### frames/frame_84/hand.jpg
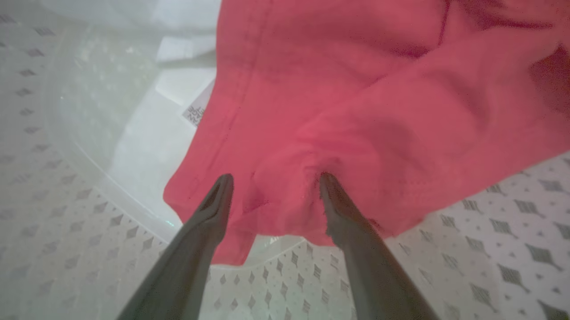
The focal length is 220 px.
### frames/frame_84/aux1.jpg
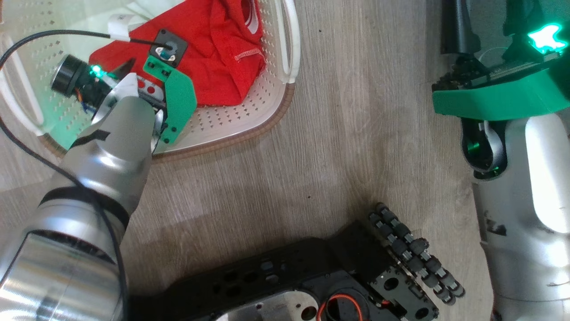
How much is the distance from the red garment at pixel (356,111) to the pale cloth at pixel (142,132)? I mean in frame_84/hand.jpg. roughly 5.4 inches
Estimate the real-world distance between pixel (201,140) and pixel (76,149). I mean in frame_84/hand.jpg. The distance is about 3.3 inches.
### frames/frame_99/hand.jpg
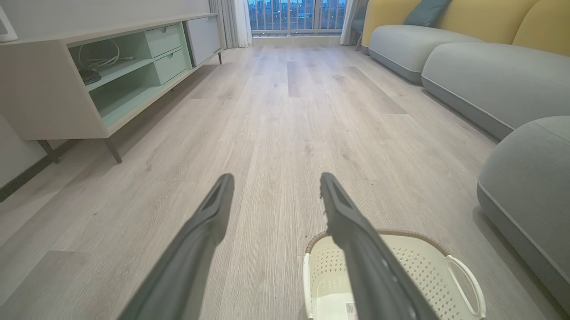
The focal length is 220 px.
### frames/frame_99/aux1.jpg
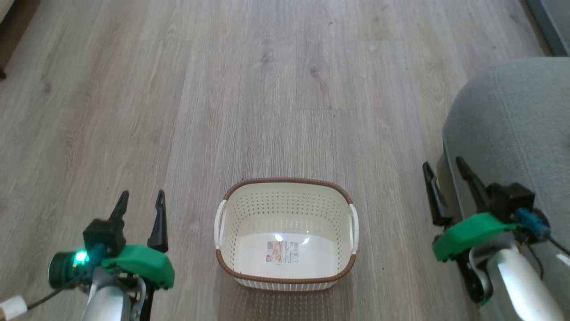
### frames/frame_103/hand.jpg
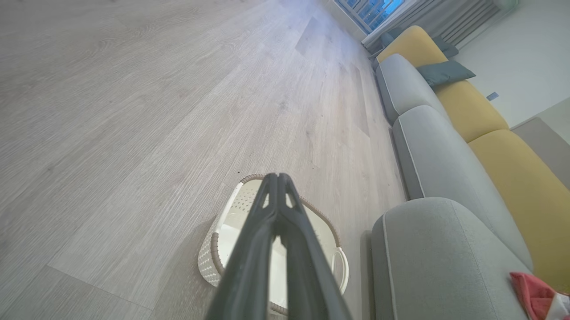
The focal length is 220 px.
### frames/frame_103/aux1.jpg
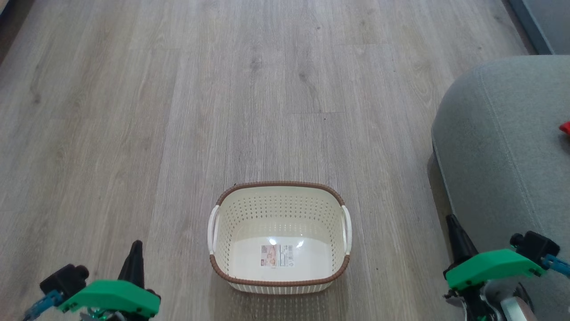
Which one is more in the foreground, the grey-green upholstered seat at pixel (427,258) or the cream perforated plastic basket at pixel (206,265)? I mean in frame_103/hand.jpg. The cream perforated plastic basket is closest.
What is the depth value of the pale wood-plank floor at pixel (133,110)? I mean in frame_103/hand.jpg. I'd say 22.1 inches.
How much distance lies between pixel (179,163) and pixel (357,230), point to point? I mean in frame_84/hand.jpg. Looks like 4.9 inches.
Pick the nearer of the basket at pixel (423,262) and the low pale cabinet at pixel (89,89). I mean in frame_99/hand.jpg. Looks like the basket.
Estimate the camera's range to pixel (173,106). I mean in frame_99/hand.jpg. 59.8 inches.
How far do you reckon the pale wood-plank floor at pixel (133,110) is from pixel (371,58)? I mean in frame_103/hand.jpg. Roughly 128.0 inches in a straight line.
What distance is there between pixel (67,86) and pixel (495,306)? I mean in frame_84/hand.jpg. Around 9.3 inches.
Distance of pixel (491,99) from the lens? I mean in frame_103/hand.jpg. 87.2 inches, roughly.
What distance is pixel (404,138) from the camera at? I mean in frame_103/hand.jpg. About 61.9 inches.
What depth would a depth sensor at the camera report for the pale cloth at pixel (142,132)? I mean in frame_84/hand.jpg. Estimated at 5.7 inches.
